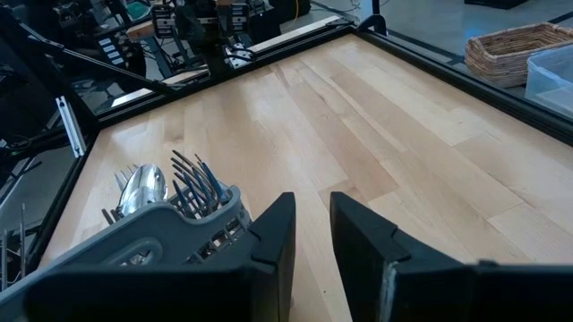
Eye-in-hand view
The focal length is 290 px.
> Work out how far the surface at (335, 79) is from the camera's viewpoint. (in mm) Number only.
607
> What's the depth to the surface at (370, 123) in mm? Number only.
466
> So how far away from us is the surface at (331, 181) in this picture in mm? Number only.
397
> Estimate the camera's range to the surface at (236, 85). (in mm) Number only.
720
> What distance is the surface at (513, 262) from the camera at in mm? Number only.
261
